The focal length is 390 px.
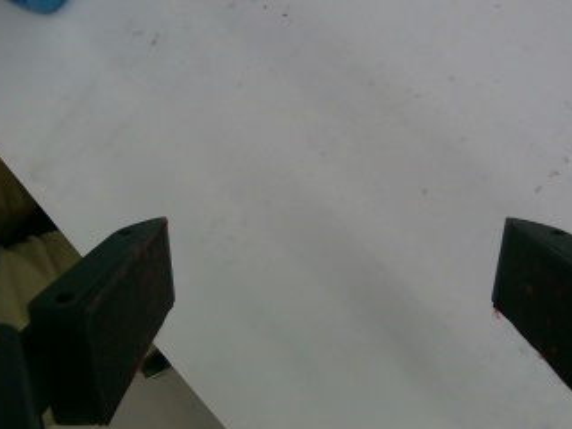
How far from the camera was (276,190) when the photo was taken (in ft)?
0.747

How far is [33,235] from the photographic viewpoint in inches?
17.00

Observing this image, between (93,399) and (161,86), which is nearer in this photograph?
(93,399)

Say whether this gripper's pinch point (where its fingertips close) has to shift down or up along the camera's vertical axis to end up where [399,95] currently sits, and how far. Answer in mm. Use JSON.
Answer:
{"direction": "up", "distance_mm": 75}

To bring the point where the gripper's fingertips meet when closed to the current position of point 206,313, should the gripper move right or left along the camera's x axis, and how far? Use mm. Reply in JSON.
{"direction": "left", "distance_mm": 58}

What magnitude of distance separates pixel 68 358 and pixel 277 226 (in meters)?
0.164

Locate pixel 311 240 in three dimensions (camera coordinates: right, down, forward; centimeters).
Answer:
(1.5, 1.5, 21.9)

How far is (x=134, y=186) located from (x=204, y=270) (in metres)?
0.070

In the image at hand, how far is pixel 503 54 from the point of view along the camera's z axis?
0.215 meters

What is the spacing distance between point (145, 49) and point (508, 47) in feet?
0.723

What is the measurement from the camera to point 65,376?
0.065 m

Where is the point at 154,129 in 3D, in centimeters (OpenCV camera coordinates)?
(-8.3, -5.3, 24.6)

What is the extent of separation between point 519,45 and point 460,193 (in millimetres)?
92

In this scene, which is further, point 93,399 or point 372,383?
point 372,383

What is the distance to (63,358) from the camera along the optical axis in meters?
0.064

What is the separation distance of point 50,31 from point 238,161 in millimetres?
163

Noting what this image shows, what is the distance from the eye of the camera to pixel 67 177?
250 millimetres

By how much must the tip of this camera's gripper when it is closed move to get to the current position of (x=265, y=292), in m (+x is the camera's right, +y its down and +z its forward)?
(-0.023, 0.037, 0.108)

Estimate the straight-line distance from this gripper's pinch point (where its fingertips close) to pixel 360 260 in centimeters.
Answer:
10.7

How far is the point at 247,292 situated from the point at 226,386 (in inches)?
2.13

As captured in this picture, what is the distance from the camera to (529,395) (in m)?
0.195

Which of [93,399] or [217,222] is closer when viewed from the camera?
[93,399]

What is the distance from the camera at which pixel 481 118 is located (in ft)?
0.696

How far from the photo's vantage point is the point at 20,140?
0.257 meters

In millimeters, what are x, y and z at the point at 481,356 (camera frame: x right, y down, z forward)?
(102, 74, 199)
